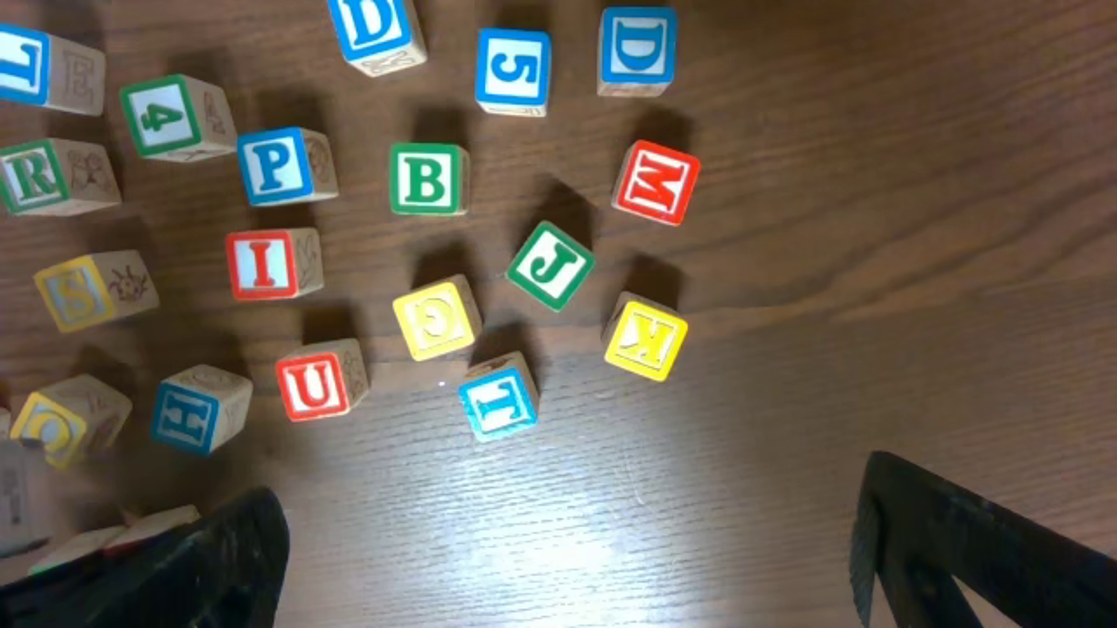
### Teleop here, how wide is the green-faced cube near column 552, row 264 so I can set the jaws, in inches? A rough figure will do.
about 1 in

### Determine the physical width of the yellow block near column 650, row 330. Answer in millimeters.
about 32 mm

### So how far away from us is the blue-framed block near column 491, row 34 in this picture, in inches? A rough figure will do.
about 9 in

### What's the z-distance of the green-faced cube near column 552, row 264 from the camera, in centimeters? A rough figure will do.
about 25 cm

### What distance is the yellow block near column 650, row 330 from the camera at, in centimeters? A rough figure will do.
about 26 cm

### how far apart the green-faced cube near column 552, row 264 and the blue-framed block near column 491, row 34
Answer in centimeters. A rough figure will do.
about 10 cm

